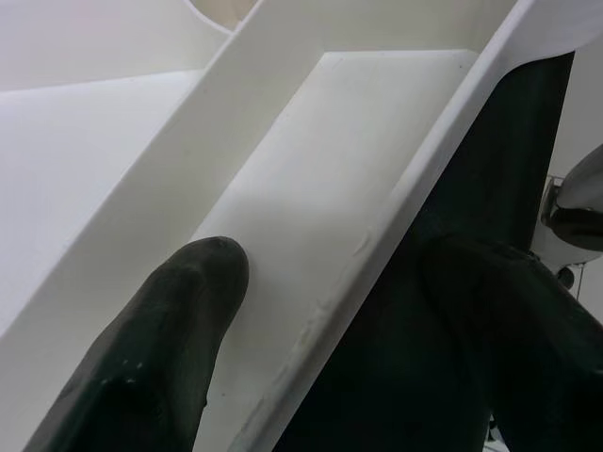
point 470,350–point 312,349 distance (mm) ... 35
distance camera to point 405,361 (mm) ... 97
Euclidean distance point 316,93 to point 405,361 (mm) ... 92
